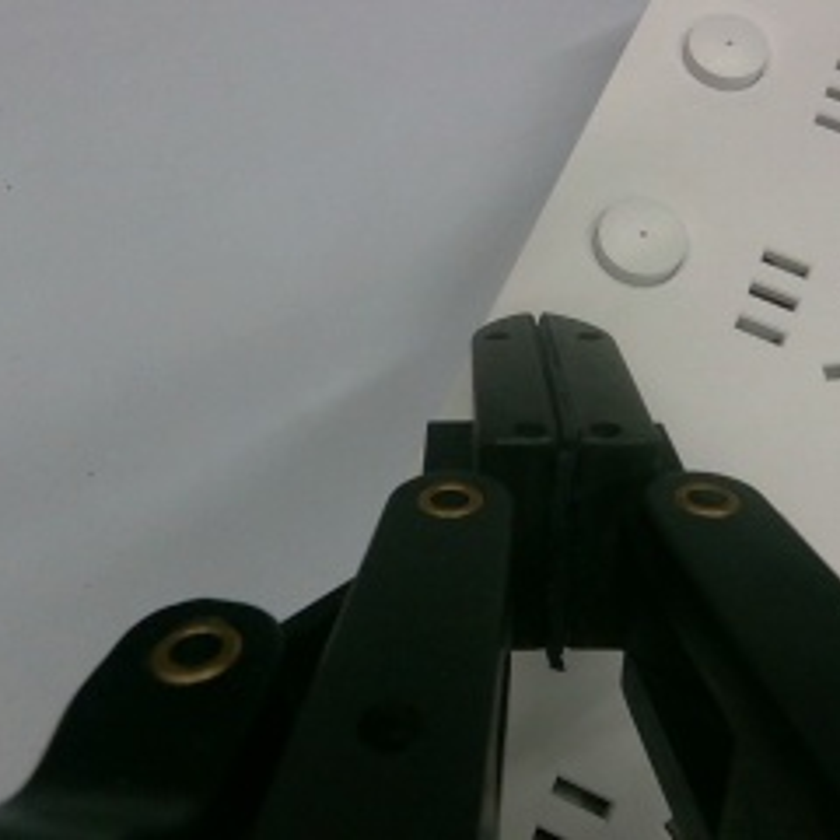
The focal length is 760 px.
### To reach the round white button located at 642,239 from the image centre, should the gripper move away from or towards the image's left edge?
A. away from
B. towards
A

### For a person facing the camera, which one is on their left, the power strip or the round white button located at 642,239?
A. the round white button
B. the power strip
B

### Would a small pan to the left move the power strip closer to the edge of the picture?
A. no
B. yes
B

